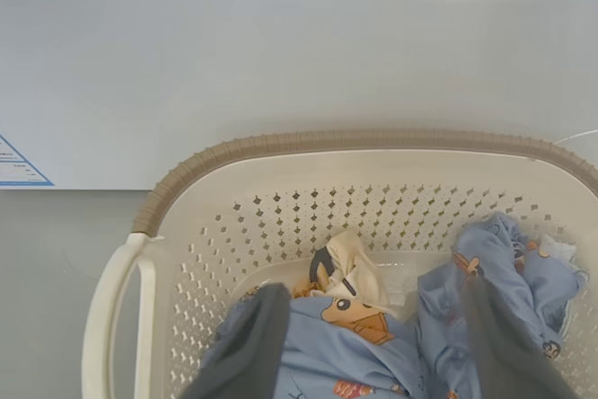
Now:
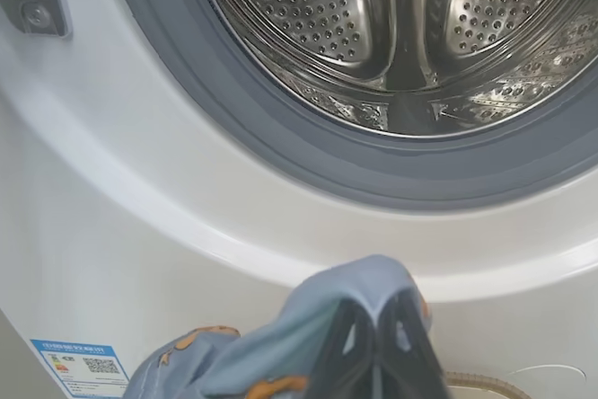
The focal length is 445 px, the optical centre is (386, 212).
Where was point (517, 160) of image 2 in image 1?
out of view
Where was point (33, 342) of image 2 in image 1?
out of view
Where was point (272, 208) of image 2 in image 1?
out of view
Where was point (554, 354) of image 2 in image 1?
out of view
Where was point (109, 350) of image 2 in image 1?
out of view
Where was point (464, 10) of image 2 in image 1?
out of view
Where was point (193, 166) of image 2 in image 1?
out of view
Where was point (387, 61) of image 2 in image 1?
out of view
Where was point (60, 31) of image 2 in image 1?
out of view
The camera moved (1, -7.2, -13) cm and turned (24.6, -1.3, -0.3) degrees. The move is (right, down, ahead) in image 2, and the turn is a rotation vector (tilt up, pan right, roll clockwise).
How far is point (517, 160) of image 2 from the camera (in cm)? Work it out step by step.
Match in image 1: out of view, so can't triangulate
Depth by eye ≈ 29.0 cm
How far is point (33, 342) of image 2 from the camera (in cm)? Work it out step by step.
Match in image 1: out of view, so can't triangulate
Depth by eye ≈ 35.4 cm
